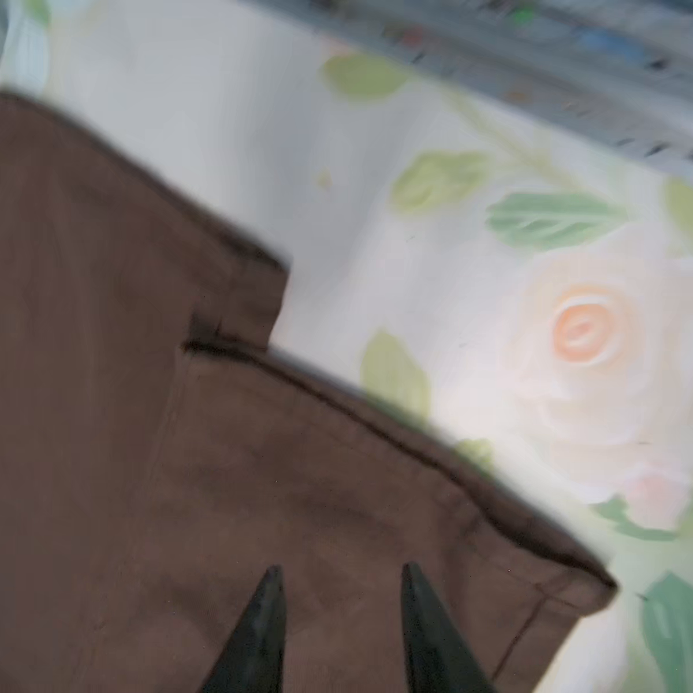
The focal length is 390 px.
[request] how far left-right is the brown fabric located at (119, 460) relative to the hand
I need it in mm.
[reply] 126 mm left
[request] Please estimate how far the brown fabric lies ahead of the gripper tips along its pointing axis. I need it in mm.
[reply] 120 mm
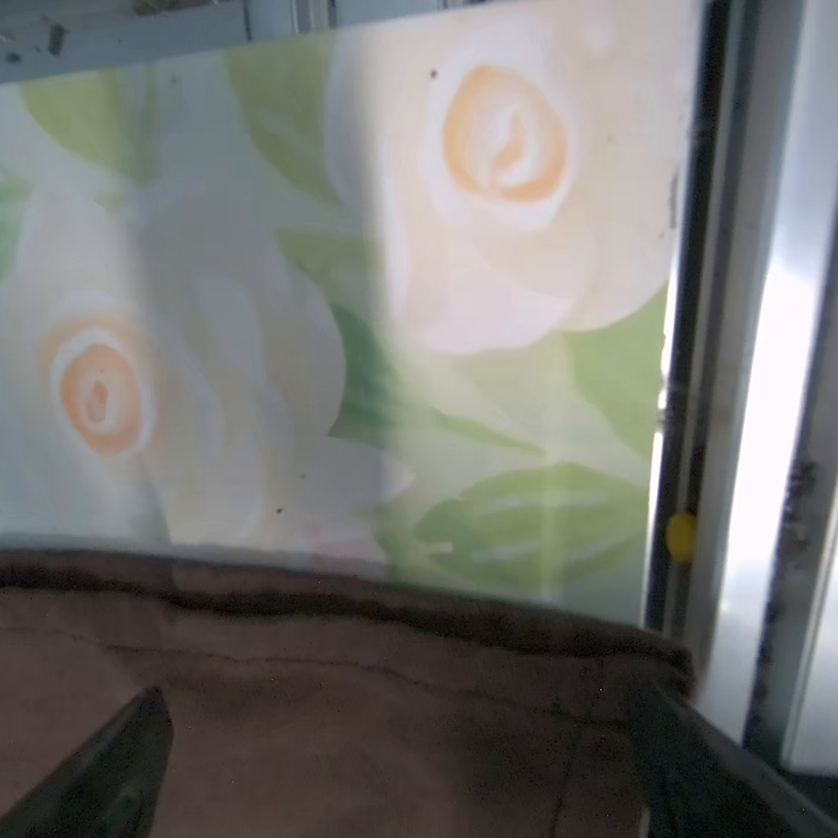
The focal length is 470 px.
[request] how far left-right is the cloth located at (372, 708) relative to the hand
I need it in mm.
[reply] 3 mm left
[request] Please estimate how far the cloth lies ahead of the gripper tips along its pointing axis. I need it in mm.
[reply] 12 mm
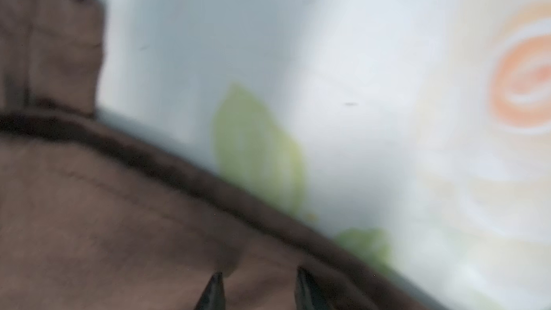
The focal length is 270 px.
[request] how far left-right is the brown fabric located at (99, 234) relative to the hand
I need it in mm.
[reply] 62 mm left
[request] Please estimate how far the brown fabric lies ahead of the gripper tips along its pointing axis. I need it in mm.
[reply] 18 mm
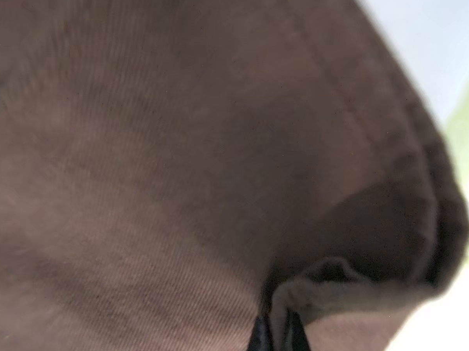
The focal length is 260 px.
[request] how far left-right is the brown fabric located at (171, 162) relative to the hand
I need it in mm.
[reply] 34 mm left
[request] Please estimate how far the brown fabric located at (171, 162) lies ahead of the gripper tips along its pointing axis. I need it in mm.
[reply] 23 mm
